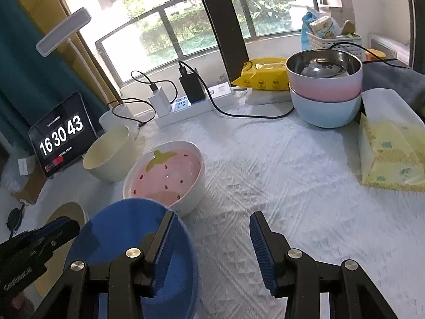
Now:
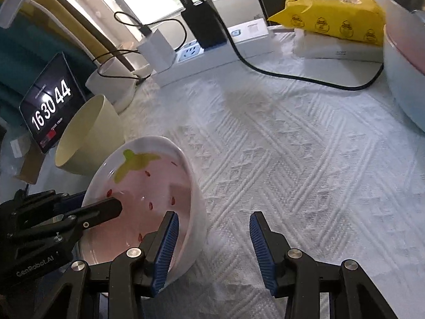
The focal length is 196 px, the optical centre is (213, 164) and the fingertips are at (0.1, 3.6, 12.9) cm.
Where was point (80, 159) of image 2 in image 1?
[107, 167]
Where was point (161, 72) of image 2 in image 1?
[162, 117]
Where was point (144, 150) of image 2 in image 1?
[167, 151]
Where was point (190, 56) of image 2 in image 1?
[182, 107]
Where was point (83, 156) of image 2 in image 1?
[110, 165]
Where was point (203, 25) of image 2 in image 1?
[192, 87]
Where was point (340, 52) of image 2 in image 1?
[272, 98]
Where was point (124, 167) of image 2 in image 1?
[152, 162]
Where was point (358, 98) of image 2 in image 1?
[281, 121]
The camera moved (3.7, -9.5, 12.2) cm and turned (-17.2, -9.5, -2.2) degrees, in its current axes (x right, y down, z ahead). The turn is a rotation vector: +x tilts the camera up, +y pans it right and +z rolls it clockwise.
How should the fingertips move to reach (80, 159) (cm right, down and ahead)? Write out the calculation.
In image 1: (107, 167)
Lens distortion: too large to triangulate
Depth by eye ~ 19.2 cm
Right of the camera ~ -15.6 cm
Down from the camera ~ -0.6 cm
From the fingertips = (right, down, depth) - fingertips = (-15.6, -0.6, 19.2) - (0.1, 3.6, 12.9) = (-15.7, -4.2, 6.3) cm
Would closing now pinch that exact spot? no
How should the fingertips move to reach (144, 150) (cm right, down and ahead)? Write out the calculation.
In image 1: (167, 151)
Lens distortion: small
Corrected for the turn = (167, 151) rotated by (17.2, 9.5, 2.2) degrees = (200, 89)
Disparity in y = 89 - 150 = -61 px
Pixels from centre = 89 - 164 = -75 px
Depth = (focal length * move down - pixels from centre * move ahead) / disparity = (196 * (-9.5) - (-75) * 12.2) / (-61) = (-1862 - (-915)) / (-61) = -947 / (-61) = 15.5 cm
Right of the camera ~ -5.7 cm
Down from the camera ~ -1.1 cm
From the fingertips = (right, down, depth) - fingertips = (-5.7, -1.1, 15.5) - (0.1, 3.6, 12.9) = (-5.8, -4.7, 2.6) cm
Would closing now pinch that exact spot? no
